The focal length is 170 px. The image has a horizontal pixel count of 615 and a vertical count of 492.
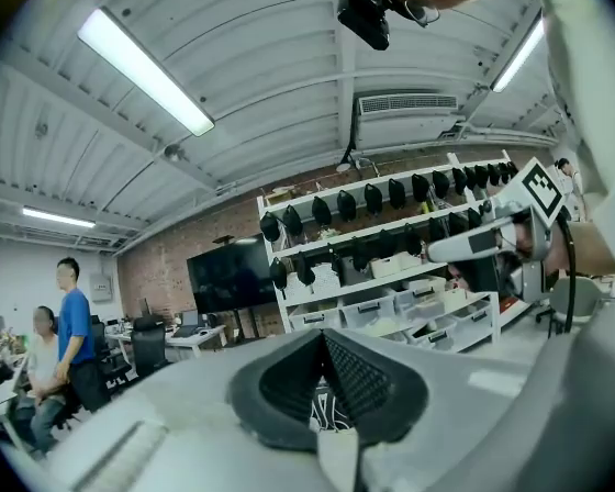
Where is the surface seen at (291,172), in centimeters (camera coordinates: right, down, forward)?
(-21.1, -94.4, 203.1)

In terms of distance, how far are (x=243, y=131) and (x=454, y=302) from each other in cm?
265.6

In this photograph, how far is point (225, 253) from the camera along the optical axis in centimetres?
169.0

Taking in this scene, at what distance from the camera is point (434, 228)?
1.093 metres

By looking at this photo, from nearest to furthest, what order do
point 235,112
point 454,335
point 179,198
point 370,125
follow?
point 454,335 < point 235,112 < point 370,125 < point 179,198

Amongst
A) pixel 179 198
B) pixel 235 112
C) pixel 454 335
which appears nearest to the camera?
pixel 454 335

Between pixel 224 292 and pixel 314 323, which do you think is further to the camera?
pixel 224 292

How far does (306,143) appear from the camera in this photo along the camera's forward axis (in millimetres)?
1982

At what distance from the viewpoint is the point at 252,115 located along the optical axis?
1.388 metres

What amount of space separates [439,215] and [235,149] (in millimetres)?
2314

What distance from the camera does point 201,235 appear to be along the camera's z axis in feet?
7.482

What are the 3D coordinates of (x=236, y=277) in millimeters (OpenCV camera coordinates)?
(-739, 328, 1651)

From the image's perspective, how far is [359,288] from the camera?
4.123 feet

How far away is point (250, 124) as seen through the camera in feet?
4.910

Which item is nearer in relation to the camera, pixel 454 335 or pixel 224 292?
pixel 454 335

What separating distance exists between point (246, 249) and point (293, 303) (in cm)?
73.7

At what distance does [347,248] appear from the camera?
1.353 metres

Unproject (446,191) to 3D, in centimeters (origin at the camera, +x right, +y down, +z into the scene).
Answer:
(120.7, -47.3, 113.8)

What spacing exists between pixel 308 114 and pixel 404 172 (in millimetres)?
1199

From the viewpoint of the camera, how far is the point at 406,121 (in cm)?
138.0

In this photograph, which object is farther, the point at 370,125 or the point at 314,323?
the point at 370,125

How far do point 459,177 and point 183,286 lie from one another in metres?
3.742

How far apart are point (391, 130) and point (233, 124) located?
1.739 m
